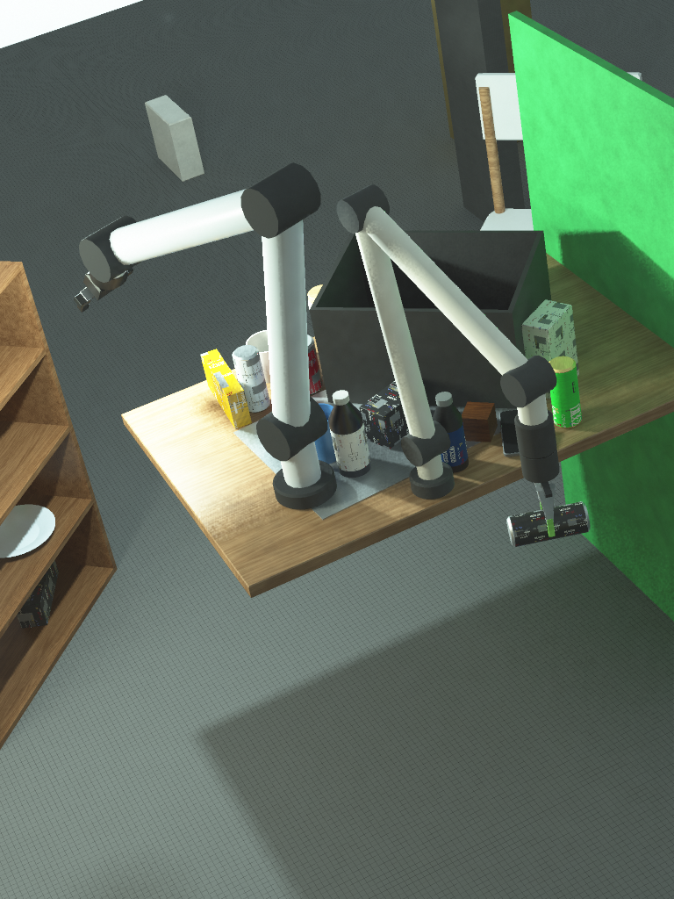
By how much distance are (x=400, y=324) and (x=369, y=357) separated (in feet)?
1.248

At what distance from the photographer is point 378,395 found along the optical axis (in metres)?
3.448

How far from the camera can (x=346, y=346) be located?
349.8cm

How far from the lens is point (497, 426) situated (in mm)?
3435

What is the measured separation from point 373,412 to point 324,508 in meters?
0.220

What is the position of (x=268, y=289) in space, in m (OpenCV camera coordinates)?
(-0.116, -0.270, 3.033)

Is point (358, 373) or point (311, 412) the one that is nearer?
point (311, 412)

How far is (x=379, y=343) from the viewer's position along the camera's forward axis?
3.471 m

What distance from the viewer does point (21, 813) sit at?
392.2 centimetres

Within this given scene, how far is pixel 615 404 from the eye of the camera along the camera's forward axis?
3.434 m

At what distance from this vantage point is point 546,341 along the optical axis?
3401mm

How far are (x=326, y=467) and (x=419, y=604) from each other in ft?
3.212

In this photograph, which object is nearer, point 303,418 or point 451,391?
point 303,418

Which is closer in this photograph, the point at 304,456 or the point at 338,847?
the point at 304,456

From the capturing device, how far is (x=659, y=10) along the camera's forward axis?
265.26 inches

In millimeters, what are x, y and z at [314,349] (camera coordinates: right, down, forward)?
(-45, -199, 3594)

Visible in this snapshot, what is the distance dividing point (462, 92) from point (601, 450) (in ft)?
5.739
